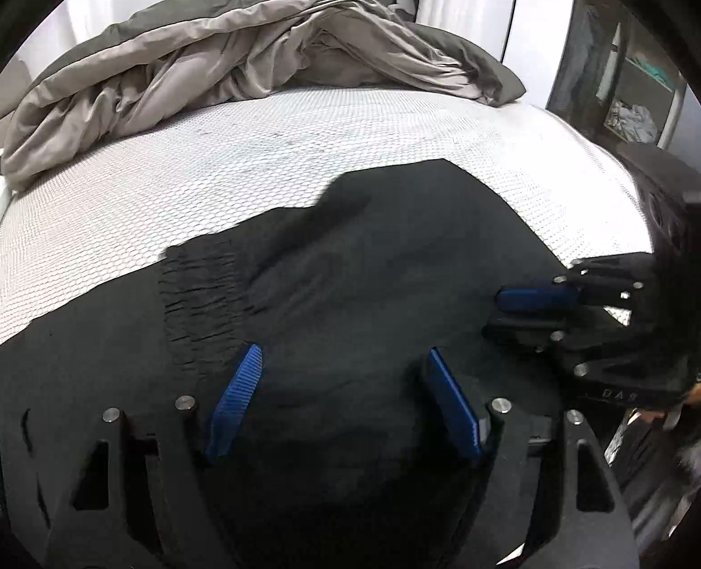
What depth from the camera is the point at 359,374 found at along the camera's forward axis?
0.137 meters

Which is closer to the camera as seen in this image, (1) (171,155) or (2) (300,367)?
(2) (300,367)

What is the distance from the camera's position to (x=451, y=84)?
62.2 cm

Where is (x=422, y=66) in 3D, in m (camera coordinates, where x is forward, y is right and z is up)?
(0.549, 0.193, 0.568)

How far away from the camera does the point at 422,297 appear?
16.8 centimetres

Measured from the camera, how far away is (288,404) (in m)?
0.124

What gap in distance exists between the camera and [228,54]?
0.359 m

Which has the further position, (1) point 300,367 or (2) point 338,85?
(2) point 338,85

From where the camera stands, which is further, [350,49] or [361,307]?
[350,49]

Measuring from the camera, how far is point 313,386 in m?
0.131

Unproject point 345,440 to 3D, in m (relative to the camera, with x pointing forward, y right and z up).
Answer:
(0.117, -0.002, -0.073)

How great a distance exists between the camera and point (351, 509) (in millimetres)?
95

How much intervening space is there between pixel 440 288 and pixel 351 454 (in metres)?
0.111

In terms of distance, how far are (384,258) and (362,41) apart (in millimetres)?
595

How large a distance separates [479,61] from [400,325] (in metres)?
0.910

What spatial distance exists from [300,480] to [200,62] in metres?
0.603

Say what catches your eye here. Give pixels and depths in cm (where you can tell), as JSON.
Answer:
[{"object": "white mesh-patterned mattress", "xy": [192, 173]}, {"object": "crumpled grey-beige duvet", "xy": [242, 60], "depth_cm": 39.2}, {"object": "ribbed elastic waistband", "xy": [201, 290]}]

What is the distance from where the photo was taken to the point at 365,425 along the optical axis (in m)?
0.122
